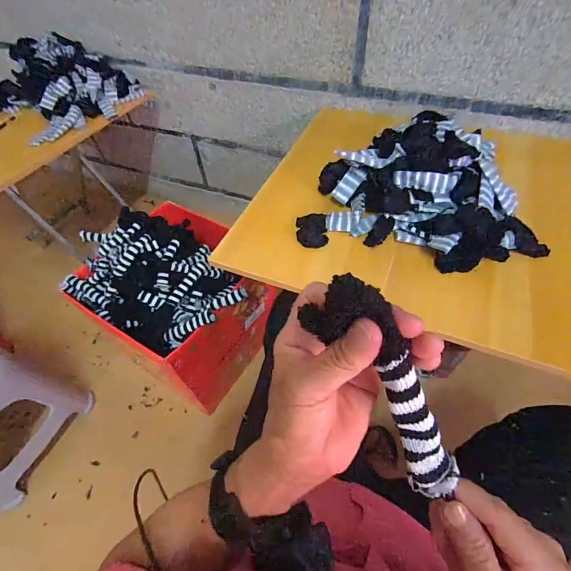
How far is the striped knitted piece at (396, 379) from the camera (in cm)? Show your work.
Edge pixels: (328, 288), (459, 480)
True span ≈ 13.1 cm
Apparent span = √((459 − 328)² + (480 − 288)²) = 232 px
Focal length ≈ 330 px
Depth = focal length × true span / apparent span = 330 × 13.1 / 232 = 18.6 cm
